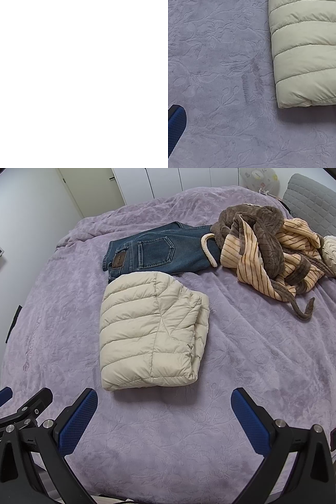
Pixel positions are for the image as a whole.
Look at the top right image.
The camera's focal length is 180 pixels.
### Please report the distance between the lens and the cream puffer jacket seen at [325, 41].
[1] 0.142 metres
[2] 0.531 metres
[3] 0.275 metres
3

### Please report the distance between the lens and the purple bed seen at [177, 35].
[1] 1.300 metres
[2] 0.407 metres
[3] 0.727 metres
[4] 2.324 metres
2

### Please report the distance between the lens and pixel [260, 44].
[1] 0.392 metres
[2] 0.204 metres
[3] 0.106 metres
1

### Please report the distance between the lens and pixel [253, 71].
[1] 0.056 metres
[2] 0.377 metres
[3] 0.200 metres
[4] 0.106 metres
2

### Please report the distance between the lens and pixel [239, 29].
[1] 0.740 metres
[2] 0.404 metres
2

